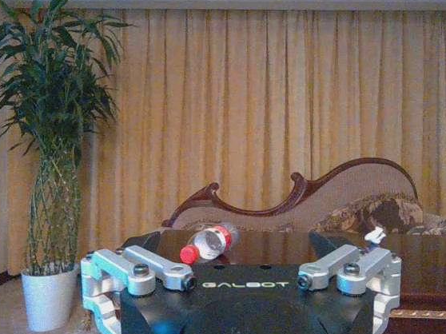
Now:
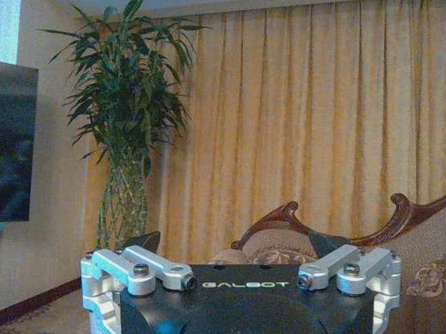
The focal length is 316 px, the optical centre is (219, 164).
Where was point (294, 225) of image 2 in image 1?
[216, 203]
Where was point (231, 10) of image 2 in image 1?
[153, 9]
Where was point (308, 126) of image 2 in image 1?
[226, 117]
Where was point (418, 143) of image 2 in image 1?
[311, 132]
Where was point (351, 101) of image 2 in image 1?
[260, 97]
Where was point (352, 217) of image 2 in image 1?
[263, 194]
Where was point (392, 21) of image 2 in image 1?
[292, 31]
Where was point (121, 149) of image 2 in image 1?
[51, 140]
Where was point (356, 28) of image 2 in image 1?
[264, 34]
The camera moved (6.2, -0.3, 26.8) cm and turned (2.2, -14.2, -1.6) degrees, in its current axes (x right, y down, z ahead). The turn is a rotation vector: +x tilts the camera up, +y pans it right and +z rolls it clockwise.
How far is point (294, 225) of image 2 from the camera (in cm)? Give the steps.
Same point in image 1: (216, 203)
Lens distortion: small
Corrected for the turn = (216, 203) rotated by (-2.2, 14.2, 1.6) degrees = (295, 218)
Parallax in y = 218 - 225 = -7 px, too small to triangulate
Estimated depth ≈ 178.8 cm
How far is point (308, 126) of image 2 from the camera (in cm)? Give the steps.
Same point in image 1: (226, 117)
Lens distortion: small
Corrected for the turn = (226, 117) rotated by (-2.2, 14.2, 1.6) degrees = (307, 129)
Parallax in y = 129 - 126 = 3 px, too small to triangulate
Estimated depth ≈ 231.0 cm
